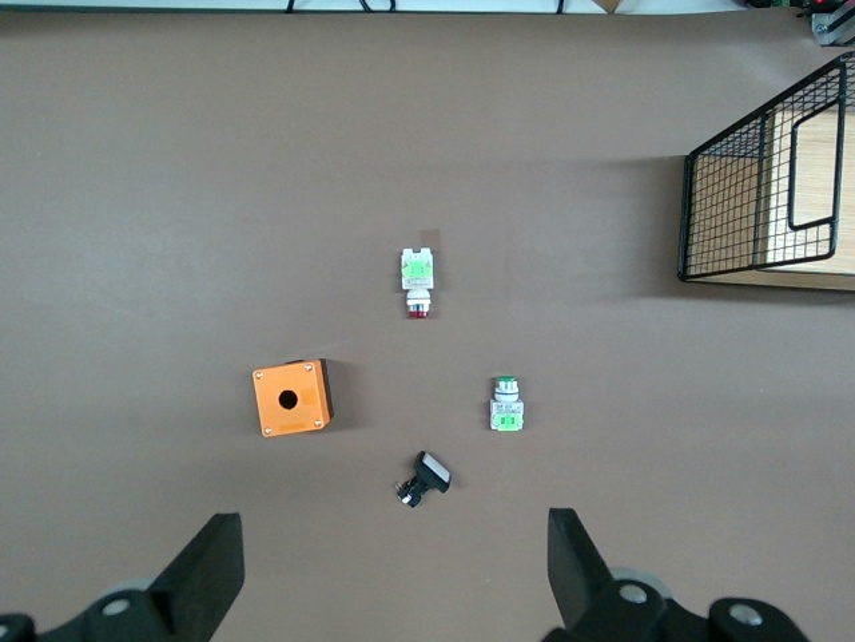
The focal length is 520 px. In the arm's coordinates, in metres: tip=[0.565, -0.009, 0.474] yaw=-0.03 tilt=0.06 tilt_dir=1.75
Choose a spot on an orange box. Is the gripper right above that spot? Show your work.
Orange box: at (291, 391)
Where the gripper would land: (429, 364)
Error right in the image ≈ -0.155 m
Error up in the image ≈ -0.022 m
Image right, in the arm's axes = (cos(yaw), sin(yaw)) = (cos(-0.03), sin(-0.03)) = (1.000, -0.030)
Image up, in the arm's axes = (-sin(yaw), cos(yaw)) = (0.030, 1.000)
Move = error right * image right + error up * image up = -0.155 * (1.000, -0.030) + (-0.022) * (0.030, 1.000) = (-0.156, -0.017) m
New position = tip + move = (0.565, -0.009) + (-0.156, -0.017) = (0.409, -0.026) m
Length of the move = sqrt((-0.156)^2 + (-0.017)^2) = 0.157 m
Lined up (within 0.02 m)? 0.157 >= 0.02, so no
